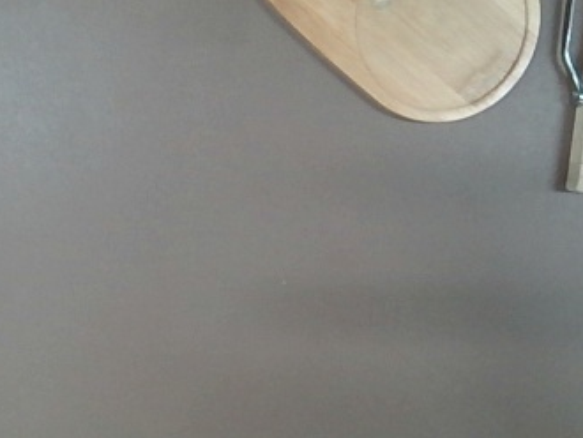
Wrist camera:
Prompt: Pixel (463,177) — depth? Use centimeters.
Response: About 51.4 cm.

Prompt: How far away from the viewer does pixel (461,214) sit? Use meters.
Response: It's about 0.517 m away.

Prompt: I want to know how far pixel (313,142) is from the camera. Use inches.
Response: Depth: 19.6 in.

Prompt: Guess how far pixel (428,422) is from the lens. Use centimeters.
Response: Somewhere near 53.5 cm.

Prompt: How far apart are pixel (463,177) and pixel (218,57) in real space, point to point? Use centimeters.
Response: Somewhere around 19.7 cm.

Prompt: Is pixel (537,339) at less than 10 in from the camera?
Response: no

